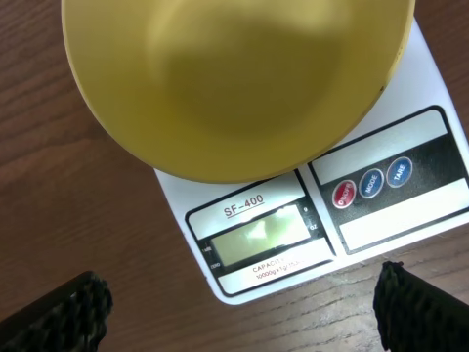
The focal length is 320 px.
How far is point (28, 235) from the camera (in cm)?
22.4
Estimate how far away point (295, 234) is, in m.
0.170
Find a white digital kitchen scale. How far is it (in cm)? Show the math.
Position in the image: (277, 230)
Opposite edges: (185, 237), (456, 115)
Apparent span = √((456 - 185)² + (237 - 115)²) = 297 px
True span ≈ 15.1 cm
Depth = focal length · true span / apparent span = 320 · 15.1 / 297 = 16.3 cm
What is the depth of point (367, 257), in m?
0.167
